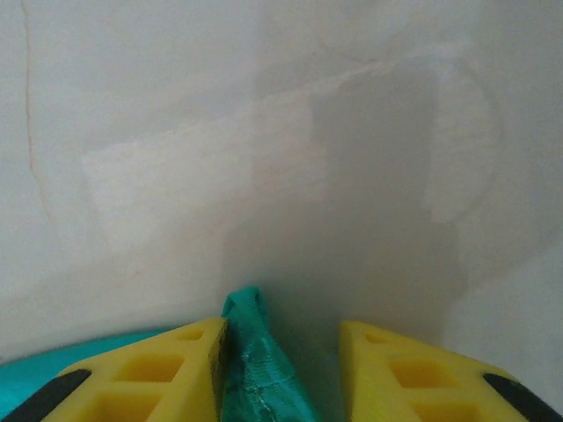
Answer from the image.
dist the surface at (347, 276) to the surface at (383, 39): 0.056m
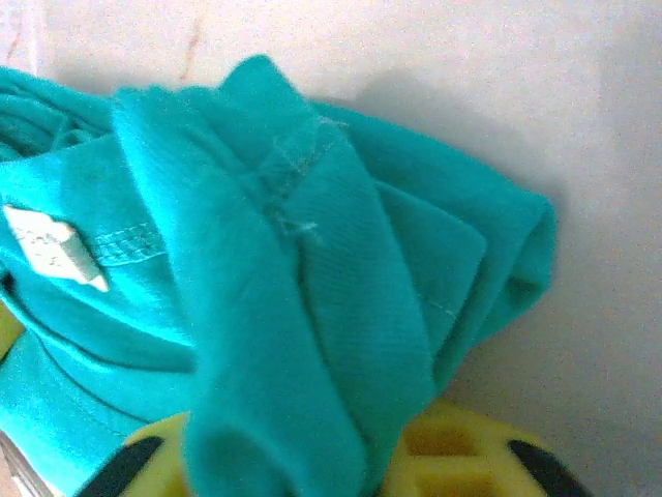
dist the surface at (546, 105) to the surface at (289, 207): 0.043m
